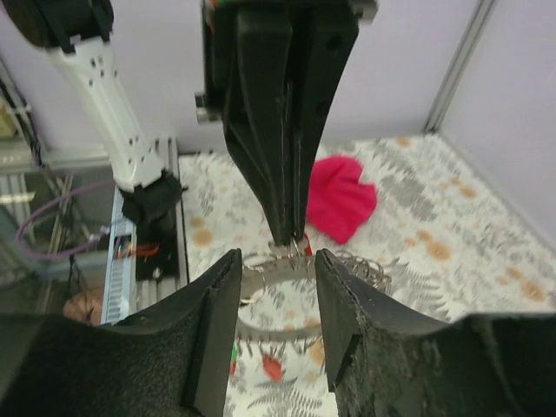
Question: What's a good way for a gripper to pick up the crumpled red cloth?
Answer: Pinch one of its raised folds and lift it slowly.

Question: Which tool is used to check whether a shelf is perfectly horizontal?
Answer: A spirit level

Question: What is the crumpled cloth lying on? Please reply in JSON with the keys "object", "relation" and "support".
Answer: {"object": "crumpled cloth", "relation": "on", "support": "patterned white surface"}

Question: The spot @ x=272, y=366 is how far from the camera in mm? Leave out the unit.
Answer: 484

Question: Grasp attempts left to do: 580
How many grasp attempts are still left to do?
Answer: There are 580 grasp attempts left to do.

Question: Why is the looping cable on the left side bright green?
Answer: The looping cable on the left is actually purple, not green.

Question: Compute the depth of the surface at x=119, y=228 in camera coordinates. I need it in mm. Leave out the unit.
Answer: 633

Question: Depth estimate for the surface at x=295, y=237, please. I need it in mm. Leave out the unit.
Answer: 199

